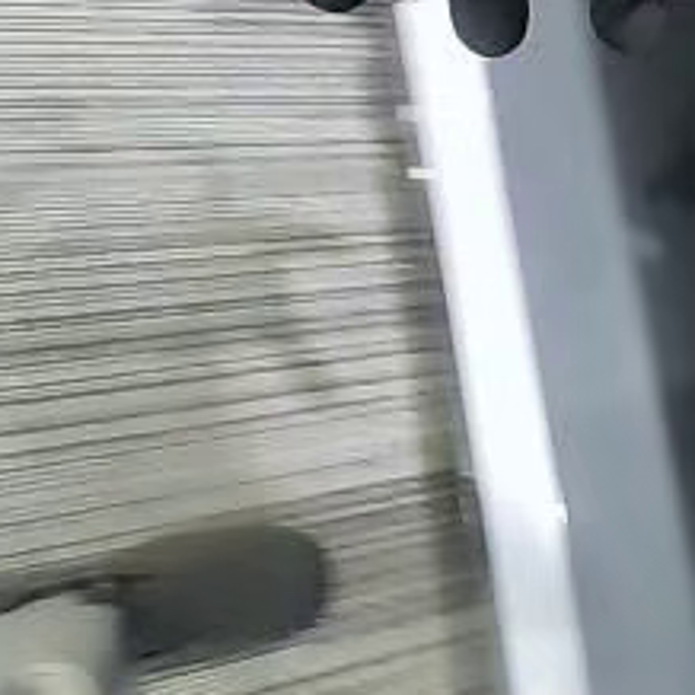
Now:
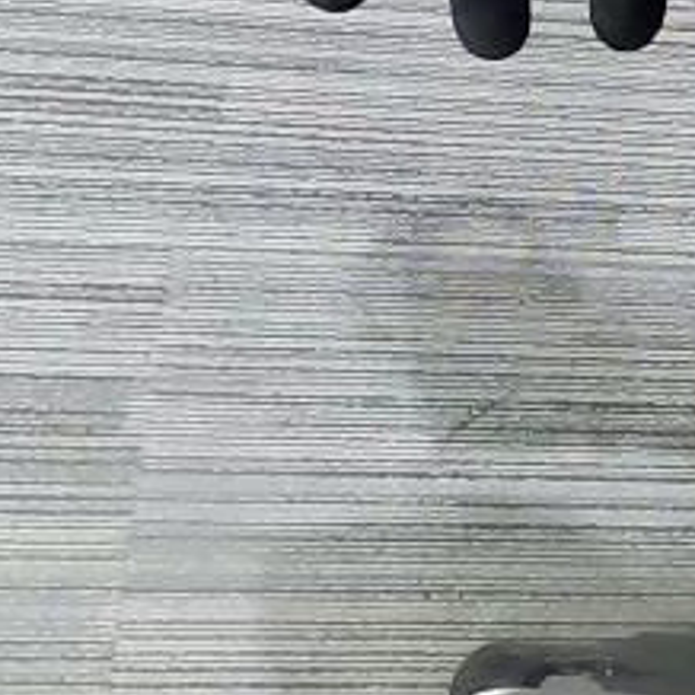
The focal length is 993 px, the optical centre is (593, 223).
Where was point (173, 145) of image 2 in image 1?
out of view
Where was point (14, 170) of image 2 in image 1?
out of view
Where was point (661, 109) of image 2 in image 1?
out of view
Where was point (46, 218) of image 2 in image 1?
out of view
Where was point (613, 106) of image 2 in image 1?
out of view
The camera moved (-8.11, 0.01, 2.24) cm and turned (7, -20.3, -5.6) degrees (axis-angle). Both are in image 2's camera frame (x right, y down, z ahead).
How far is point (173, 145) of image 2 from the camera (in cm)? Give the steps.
Same point in image 1: out of view, so can't triangulate
Depth ≈ 59.0 cm
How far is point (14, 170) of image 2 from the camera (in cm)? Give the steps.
Same point in image 1: out of view, so can't triangulate
Depth ≈ 58.3 cm
